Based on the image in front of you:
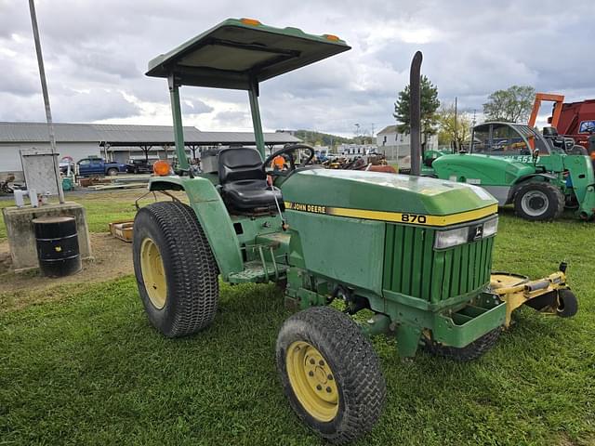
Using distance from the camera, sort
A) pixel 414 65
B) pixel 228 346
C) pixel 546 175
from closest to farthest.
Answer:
1. pixel 414 65
2. pixel 228 346
3. pixel 546 175

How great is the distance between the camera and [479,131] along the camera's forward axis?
873cm

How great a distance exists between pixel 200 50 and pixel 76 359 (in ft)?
7.77

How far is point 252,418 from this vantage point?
221cm

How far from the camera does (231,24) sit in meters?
2.51

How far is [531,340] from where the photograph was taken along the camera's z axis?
2932mm

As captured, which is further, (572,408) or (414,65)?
(572,408)

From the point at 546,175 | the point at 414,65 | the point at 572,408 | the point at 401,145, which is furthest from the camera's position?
the point at 401,145

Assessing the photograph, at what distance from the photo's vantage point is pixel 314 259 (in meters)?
2.37

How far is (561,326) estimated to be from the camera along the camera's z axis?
3107 millimetres

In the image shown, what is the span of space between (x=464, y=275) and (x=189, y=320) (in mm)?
1875

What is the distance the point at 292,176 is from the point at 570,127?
12.6 meters

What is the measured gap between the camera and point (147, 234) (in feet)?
10.4

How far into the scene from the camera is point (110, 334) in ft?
10.6

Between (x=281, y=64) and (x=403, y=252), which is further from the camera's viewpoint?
(x=281, y=64)

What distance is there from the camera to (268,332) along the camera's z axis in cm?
315

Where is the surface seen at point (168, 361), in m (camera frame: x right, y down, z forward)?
(-0.87, 0.94, 2.77)

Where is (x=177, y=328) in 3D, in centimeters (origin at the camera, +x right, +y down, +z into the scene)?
(-87, 76, 296)

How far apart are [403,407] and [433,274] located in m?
0.86

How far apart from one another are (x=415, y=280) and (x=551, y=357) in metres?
1.49

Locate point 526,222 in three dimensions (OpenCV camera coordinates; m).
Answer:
(3.94, -0.01, 7.04)

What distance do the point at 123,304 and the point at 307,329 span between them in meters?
2.48
